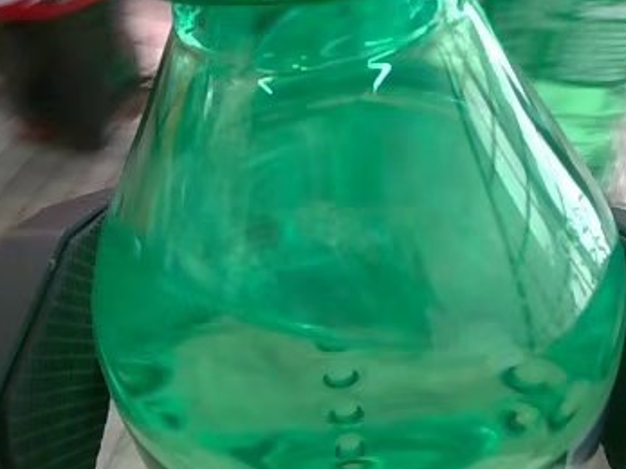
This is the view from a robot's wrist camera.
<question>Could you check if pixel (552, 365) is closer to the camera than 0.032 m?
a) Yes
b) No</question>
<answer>b)</answer>
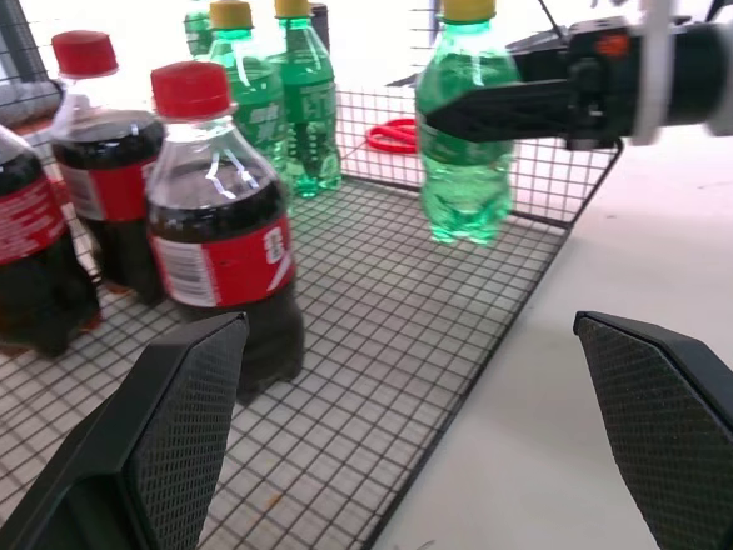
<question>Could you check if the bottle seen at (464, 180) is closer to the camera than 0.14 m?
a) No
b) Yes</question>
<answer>a)</answer>
